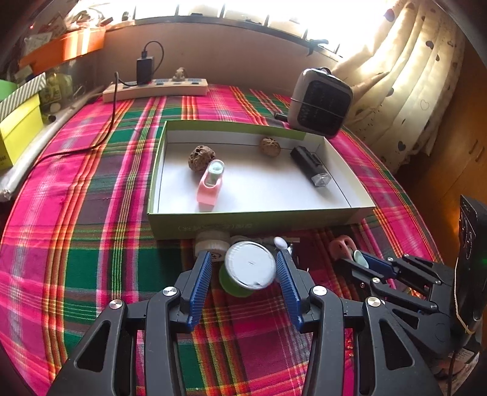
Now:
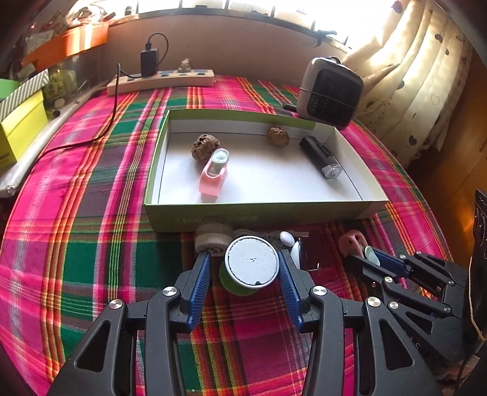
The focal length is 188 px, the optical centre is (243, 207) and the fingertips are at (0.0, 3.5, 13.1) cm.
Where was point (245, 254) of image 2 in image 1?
[244, 257]
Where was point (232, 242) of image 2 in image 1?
[230, 247]
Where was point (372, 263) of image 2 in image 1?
[361, 266]
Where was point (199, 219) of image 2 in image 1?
[198, 227]
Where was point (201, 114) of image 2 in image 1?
[197, 125]
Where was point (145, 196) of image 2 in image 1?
[148, 205]
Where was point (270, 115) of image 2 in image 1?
[262, 126]
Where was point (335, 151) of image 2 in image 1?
[324, 160]
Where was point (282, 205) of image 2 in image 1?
[276, 213]
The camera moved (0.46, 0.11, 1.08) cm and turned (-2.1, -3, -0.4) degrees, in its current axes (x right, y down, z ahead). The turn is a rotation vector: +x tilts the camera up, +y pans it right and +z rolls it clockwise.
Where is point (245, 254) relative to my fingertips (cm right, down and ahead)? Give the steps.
In image 1: (244, 257)
Lens distortion: small
Corrected for the turn = (244, 257) rotated by (2.1, 3, 0.4) degrees = (253, 250)
Disparity in x = 253 - 245 = 8 px, too small to triangulate
Estimated depth: about 11.0 cm
Right of the camera = (x - centre x) * depth / focal length = (245 - 243) * 11.0 / 188 = 0.1 cm
Down from the camera = (y - centre y) * depth / focal length = (254 - 207) * 11.0 / 188 = 2.8 cm
Offset = (right, down, depth) - fingertips = (0.1, 2.8, 11.0) - (0.0, 3.5, 13.1) = (0.1, -0.7, -2.1) cm
Would closing now pinch that exact spot? maybe
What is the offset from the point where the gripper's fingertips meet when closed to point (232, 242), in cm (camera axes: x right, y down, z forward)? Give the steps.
In image 1: (230, 247)
Lens distortion: small
Corrected for the turn = (230, 247) rotated by (2.1, 3, 0.4) degrees = (240, 240)
Disparity in x = 240 - 232 = 8 px, too small to triangulate
Estimated depth: about 11.2 cm
Right of the camera = (x - centre x) * depth / focal length = (232 - 243) * 11.2 / 188 = -0.7 cm
Down from the camera = (y - centre y) * depth / focal length = (242 - 207) * 11.2 / 188 = 2.1 cm
Offset = (right, down, depth) - fingertips = (-0.7, 2.1, 11.2) - (0.0, 3.5, 13.1) = (-0.7, -1.4, -1.9) cm
Would closing now pinch that exact spot? maybe
